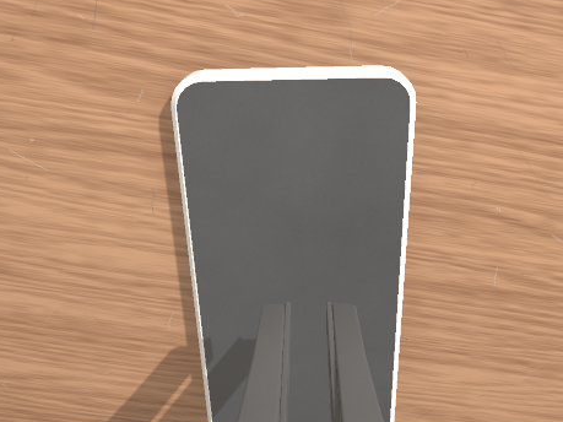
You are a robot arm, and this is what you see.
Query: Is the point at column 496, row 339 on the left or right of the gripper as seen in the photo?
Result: right
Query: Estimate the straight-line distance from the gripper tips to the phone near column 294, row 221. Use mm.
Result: approximately 32 mm
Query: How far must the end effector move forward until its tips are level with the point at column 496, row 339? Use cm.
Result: approximately 3.9 cm
